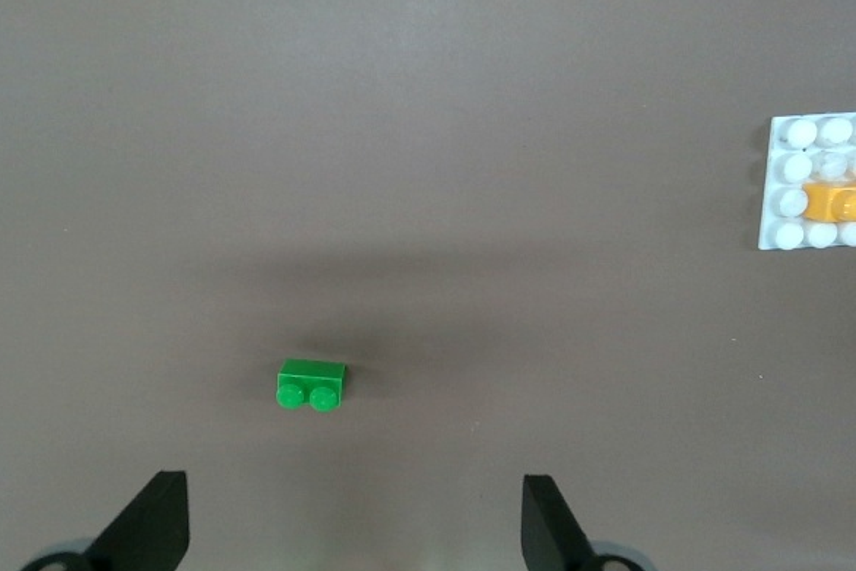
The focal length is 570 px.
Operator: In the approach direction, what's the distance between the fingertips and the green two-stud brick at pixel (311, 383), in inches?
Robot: 14.6 in
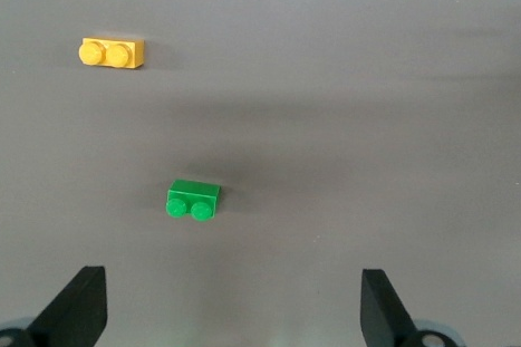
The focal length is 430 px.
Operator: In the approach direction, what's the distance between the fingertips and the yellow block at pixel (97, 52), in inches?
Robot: 13.5 in
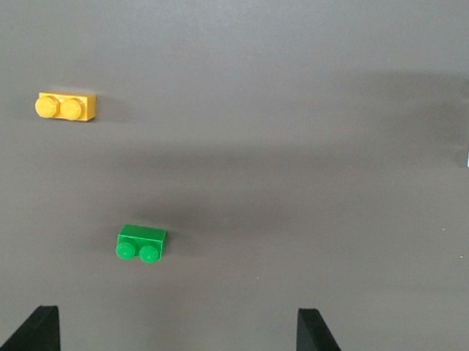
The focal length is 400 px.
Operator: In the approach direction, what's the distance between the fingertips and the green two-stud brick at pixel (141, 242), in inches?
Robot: 14.7 in
